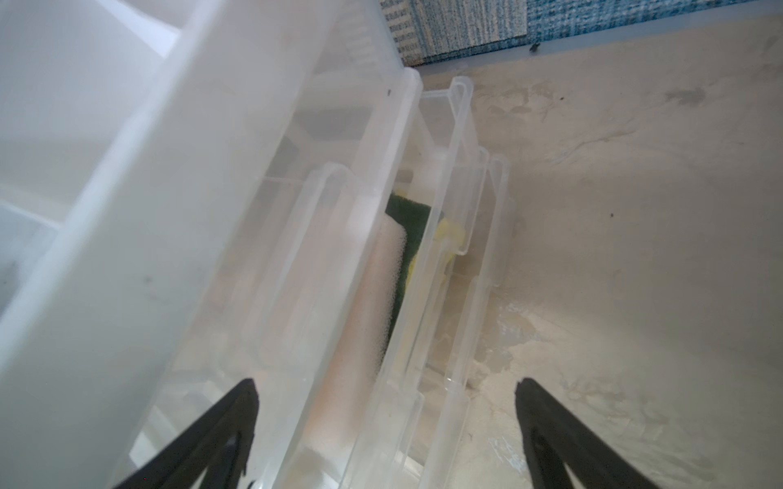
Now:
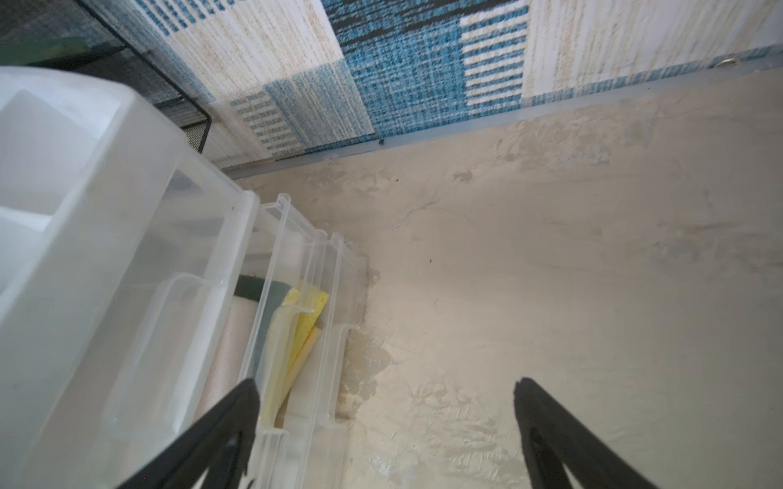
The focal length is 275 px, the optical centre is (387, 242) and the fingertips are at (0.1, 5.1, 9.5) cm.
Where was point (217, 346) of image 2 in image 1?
[364, 273]
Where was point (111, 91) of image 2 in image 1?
out of view
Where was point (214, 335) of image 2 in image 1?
[362, 257]
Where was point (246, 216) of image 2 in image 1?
[408, 104]
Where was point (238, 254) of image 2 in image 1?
[396, 155]
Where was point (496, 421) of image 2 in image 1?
[713, 463]
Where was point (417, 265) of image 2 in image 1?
[588, 219]
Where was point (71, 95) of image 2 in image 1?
out of view
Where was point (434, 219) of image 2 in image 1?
[622, 157]
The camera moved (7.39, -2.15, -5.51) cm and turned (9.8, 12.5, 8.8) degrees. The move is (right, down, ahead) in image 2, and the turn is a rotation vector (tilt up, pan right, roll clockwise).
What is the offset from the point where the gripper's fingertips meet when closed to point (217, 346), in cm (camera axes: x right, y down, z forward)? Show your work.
In image 1: (364, 273)
Lens distortion: small
With the camera's turn undone = (364, 273) rotated by (-9.8, -12.5, -8.8) degrees = (309, 333)
Parallax in x = 309 - 217 = 92 px
Pixels from centre = 309 - 387 = -78 px
Depth = (focal length * move right - pixels from centre * move ahead) / parallax = (275 * 7.39 - (-78) * (-5.51)) / 92 = (2032.25 - 429.78) / 92 = 1602.47 / 92 = 17.4 cm
Right of the camera: about -10.7 cm
Down from the camera: about 6.2 cm
From the fingertips = (right, down, depth) - fingertips = (-10.7, 6.2, 17.4) - (0.1, 5.1, 9.5) = (-10.8, 1.1, 7.9) cm
Between the fingers? no
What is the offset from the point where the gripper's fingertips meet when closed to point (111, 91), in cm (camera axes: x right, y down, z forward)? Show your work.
In image 1: out of view, so can't triangulate
Depth: about 15.4 cm
Right of the camera: about -15.5 cm
Down from the camera: about -7.9 cm
From the fingertips = (right, down, depth) - fingertips = (-15.5, -7.9, 15.4) - (0.1, 5.1, 9.5) = (-15.6, -13.0, 5.9) cm
Between the fingers? no
